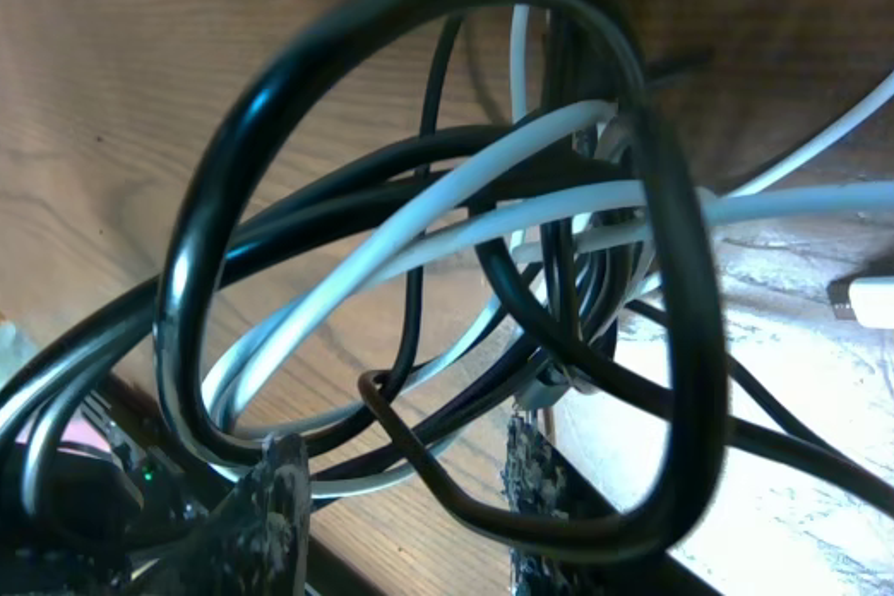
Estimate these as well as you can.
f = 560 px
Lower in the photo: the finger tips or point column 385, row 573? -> Point column 385, row 573 is lower in the photo.
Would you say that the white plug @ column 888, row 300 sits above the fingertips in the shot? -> Yes.
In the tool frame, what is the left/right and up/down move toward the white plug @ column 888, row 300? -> Move the gripper 0.101m to the right and 0.021m up.
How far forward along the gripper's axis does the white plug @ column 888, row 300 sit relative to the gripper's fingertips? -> 0.030m forward.
